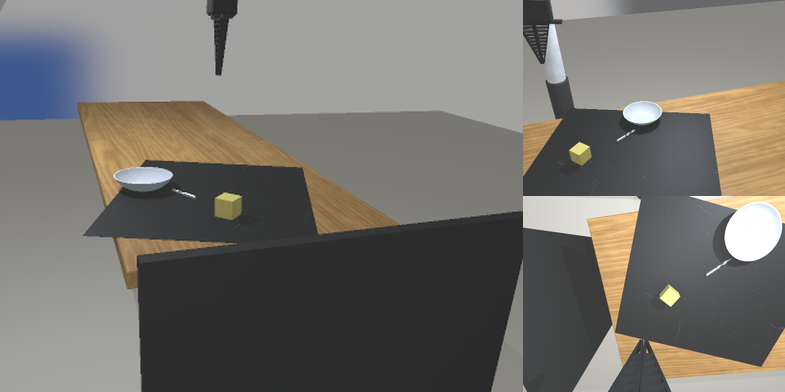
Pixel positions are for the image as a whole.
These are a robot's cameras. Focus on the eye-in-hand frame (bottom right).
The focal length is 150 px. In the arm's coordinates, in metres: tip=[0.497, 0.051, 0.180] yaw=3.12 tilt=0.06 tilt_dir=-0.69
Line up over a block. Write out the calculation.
Block: at (669, 295)
Where the gripper would land: (653, 281)
Gap right in the image ≈ 0.044 m
Gap up in the image ≈ -0.027 m
Image right, in the arm's axes = (cos(yaw), sin(yaw)) = (cos(3.12), sin(3.12)) = (-1.000, 0.022)
Image up, in the arm's axes = (-sin(yaw), cos(yaw)) = (-0.022, -1.000)
Move = gap right · image right + gap up · image up = 0.044 · (-1.000, 0.022) + (-0.027) · (-0.022, -1.000) = (-0.043, 0.028) m
Goal = tip + move = (0.497, 0.051) + (-0.043, 0.028) = (0.454, 0.079) m
Length of the move = √((-0.043)² + 0.028²) = 0.051 m
Lined up already (within 0.02 m)? 0.051 ≥ 0.02, so no
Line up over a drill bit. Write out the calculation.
Drill bit: at (717, 268)
Where the gripper would land: (653, 281)
Gap right in the image ≈ 0.168 m
Gap up in the image ≈ 0.038 m
Image right, in the arm's axes = (cos(yaw), sin(yaw)) = (cos(3.12), sin(3.12)) = (-1.000, 0.022)
Image up, in the arm's axes = (-sin(yaw), cos(yaw)) = (-0.022, -1.000)
Move = gap right · image right + gap up · image up = 0.168 · (-1.000, 0.022) + 0.038 · (-0.022, -1.000) = (-0.169, -0.034) m
Goal = tip + move = (0.497, 0.051) + (-0.169, -0.034) = (0.328, 0.017) m
Length of the move = √((-0.169)² + (-0.034)²) = 0.172 m
Lined up already (within 0.02 m)? 0.172 ≥ 0.02, so no
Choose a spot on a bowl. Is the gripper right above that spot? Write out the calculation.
Bowl: at (753, 231)
Where the gripper would land: (653, 281)
Gap right in the image ≈ 0.244 m
Gap up in the image ≈ 0.125 m
Image right, in the arm's axes = (cos(yaw), sin(yaw)) = (cos(3.12), sin(3.12)) = (-1.000, 0.022)
Image up, in the arm's axes = (-sin(yaw), cos(yaw)) = (-0.022, -1.000)
Move = gap right · image right + gap up · image up = 0.244 · (-1.000, 0.022) + 0.125 · (-0.022, -1.000) = (-0.247, -0.120) m
Goal = tip + move = (0.497, 0.051) + (-0.247, -0.120) = (0.250, -0.069) m
Length of the move = √((-0.247)² + (-0.120)²) = 0.275 m
Lined up (within 0.02 m)? 0.275 ≥ 0.02, so no
